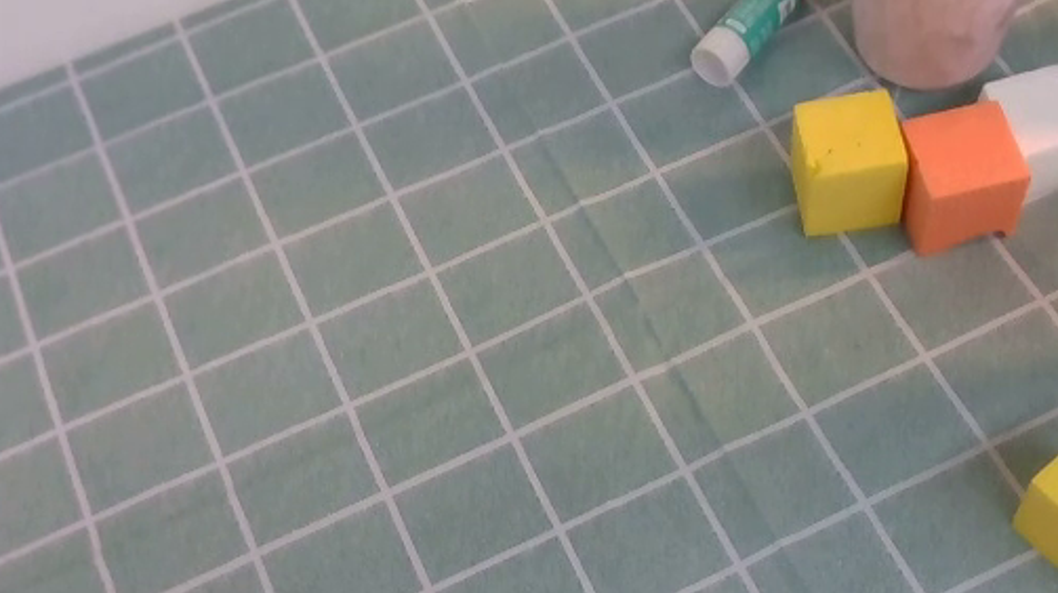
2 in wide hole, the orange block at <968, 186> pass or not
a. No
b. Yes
b
